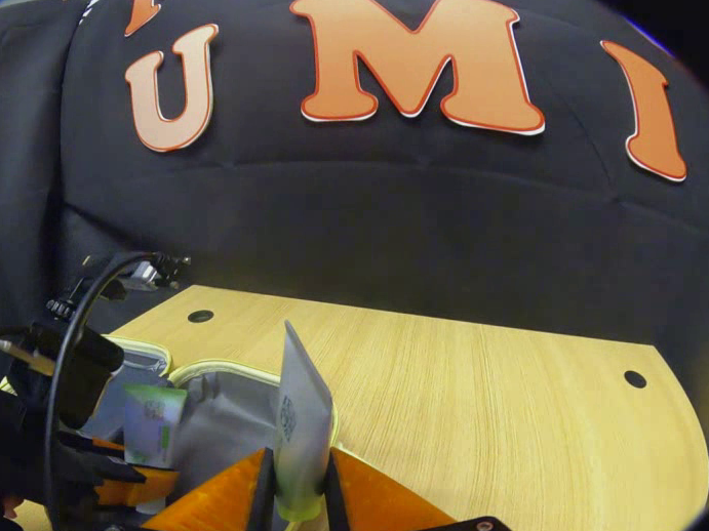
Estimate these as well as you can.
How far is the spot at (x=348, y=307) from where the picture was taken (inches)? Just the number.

24.9

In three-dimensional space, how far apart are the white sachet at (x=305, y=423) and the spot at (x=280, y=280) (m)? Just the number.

0.559

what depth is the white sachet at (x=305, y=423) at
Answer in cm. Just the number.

9.7

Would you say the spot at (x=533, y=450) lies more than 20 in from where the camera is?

No

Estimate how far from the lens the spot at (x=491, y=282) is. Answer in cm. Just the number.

53.3

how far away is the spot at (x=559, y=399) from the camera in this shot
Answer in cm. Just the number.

38.5

